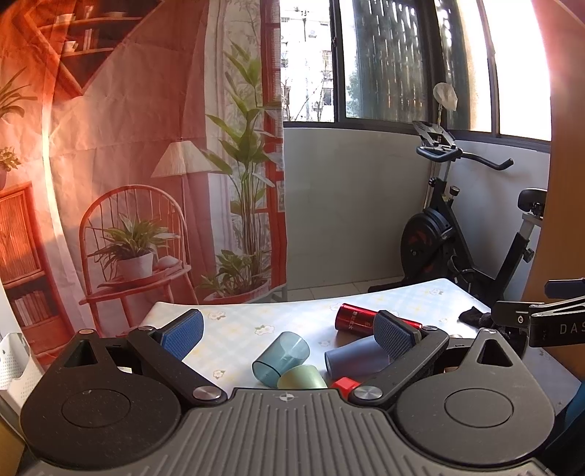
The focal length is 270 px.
point column 94, row 60 depth estimate (cm): 53.6
distant one of point column 245, row 143, point column 82, row 211: point column 245, row 143
true distance point column 140, row 293 to the blue cup at column 354, row 359 (cm): 81.9
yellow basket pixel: No yellow basket in view.
pixel of the pale green cup: column 301, row 378
